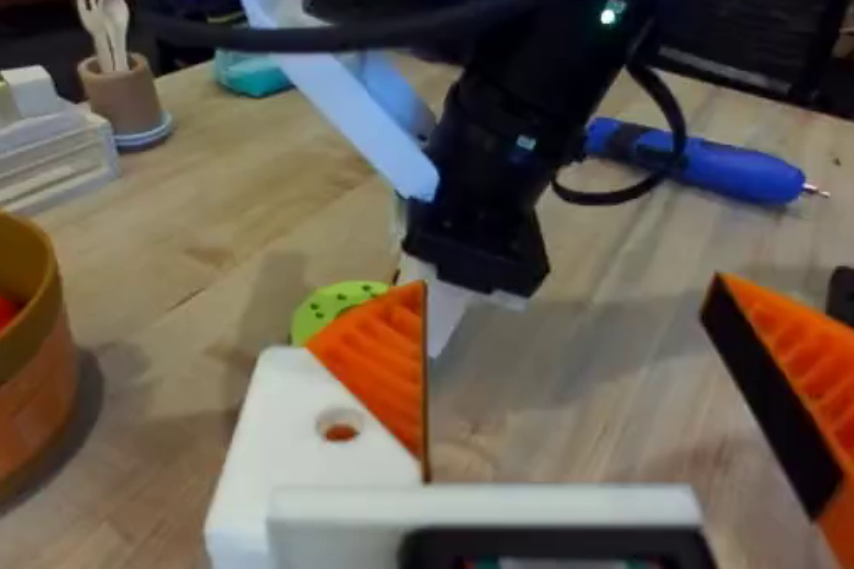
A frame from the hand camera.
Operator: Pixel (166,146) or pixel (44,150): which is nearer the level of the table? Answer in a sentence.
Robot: Pixel (166,146) is lower.
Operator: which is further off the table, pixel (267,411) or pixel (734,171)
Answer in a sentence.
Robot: It's pixel (267,411).
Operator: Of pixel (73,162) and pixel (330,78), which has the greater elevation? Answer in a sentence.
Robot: It's pixel (330,78).
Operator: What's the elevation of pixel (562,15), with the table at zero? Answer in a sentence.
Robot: It's 225 mm up.
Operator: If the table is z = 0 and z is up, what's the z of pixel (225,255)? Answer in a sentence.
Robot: Its height is 0 mm.
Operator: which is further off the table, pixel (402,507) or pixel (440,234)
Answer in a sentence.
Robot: It's pixel (402,507).
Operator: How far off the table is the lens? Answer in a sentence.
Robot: The camera is at 283 mm.
